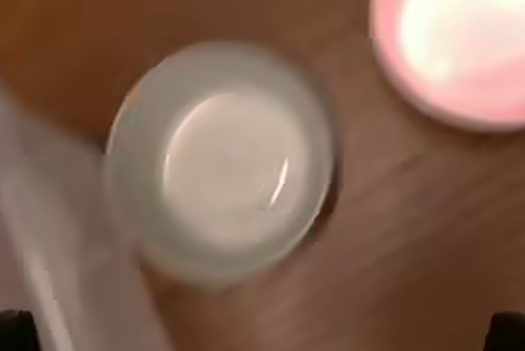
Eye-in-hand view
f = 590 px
For a person standing where the camera is and facing the same way, which hand, left or right, is nearer to the pink bowl at (505, 11)?
1: left 2: right
2: right
In a horizontally flipped, selfie-style version of this photo, is the pink bowl at (505, 11) on the right or left?
1: left 2: right
1: left
